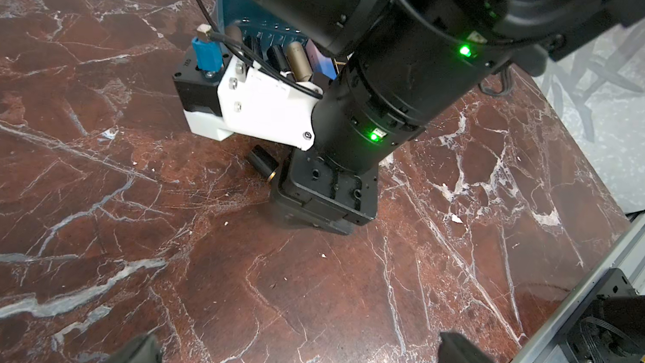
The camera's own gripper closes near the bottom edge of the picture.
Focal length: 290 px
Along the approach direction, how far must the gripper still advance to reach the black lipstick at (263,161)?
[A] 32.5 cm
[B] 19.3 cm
[B] 19.3 cm
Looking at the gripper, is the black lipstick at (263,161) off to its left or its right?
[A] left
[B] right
[A] left
